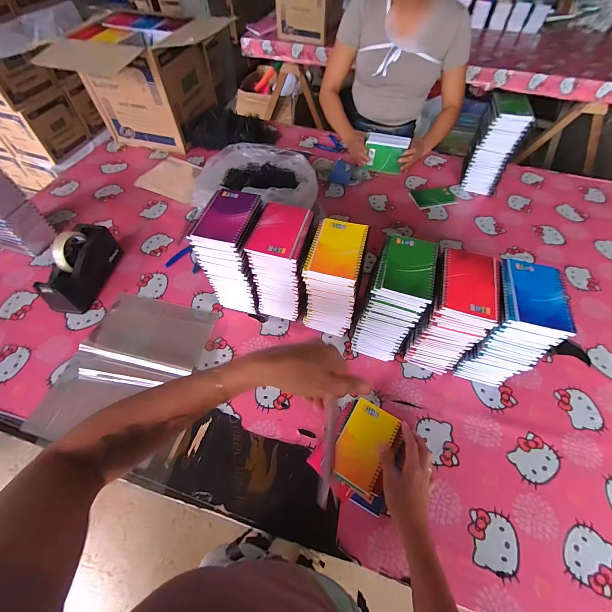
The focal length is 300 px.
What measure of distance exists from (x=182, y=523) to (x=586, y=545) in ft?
4.330

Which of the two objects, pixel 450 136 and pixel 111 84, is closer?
pixel 111 84

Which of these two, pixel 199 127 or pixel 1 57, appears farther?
pixel 1 57

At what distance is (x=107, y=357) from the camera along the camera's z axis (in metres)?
0.655

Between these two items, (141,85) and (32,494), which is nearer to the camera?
(32,494)

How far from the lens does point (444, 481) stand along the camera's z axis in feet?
1.726

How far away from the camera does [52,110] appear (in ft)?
6.116

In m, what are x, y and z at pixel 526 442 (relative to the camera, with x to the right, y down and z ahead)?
(0.410, 0.253, 0.563)

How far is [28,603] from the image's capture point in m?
0.194

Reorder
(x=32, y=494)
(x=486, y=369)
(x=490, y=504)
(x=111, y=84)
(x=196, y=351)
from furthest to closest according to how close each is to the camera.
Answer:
(x=111, y=84)
(x=196, y=351)
(x=486, y=369)
(x=490, y=504)
(x=32, y=494)

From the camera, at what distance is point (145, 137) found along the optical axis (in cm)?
110.9

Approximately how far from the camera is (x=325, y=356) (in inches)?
13.73

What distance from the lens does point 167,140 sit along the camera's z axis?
3.566 ft

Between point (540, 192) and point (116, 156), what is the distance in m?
1.459

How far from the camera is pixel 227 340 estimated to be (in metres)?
0.666

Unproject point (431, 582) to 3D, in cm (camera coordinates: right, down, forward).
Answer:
(15.6, 34.3, 37.6)

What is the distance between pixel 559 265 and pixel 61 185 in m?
1.513

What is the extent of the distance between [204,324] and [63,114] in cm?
222.7

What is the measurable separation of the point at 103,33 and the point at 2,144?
5.577 ft

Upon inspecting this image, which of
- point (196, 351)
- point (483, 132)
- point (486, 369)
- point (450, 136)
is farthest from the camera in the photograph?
point (450, 136)

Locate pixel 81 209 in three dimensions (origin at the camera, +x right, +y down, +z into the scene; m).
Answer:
(-0.692, -0.298, 0.932)

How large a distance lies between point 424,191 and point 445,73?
1.404 feet

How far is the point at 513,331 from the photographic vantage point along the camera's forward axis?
1.571 feet
